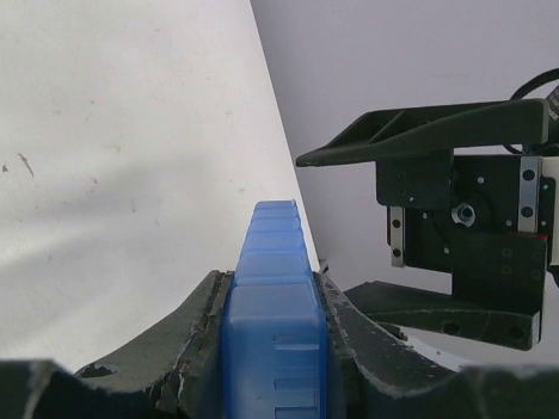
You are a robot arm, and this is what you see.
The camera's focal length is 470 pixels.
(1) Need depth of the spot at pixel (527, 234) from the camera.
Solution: 9.9 inches.
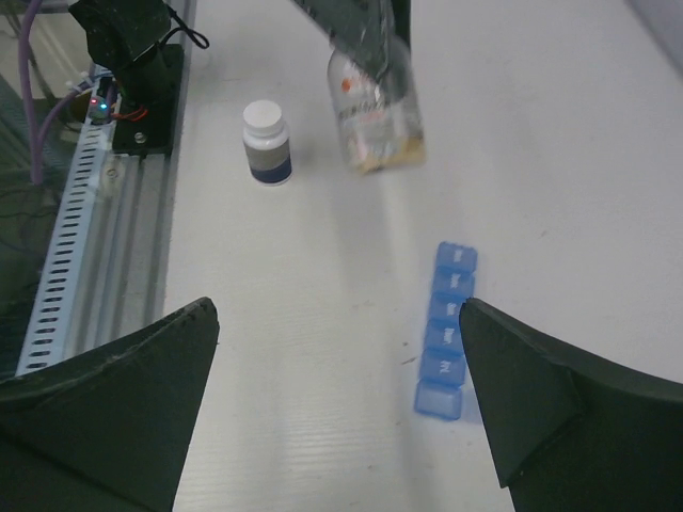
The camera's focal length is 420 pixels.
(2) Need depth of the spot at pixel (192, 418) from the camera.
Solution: 4.9 inches.
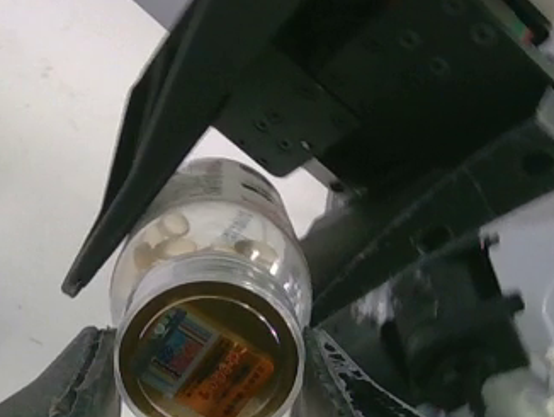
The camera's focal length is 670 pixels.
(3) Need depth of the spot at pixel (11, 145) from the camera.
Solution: 15.7 inches.
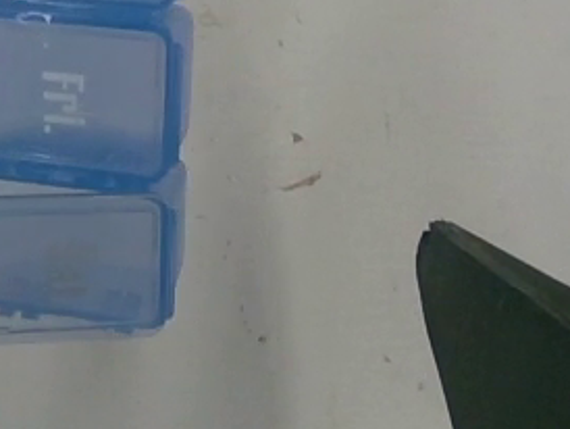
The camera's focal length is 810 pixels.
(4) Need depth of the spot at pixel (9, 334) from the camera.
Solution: 5.4 inches.
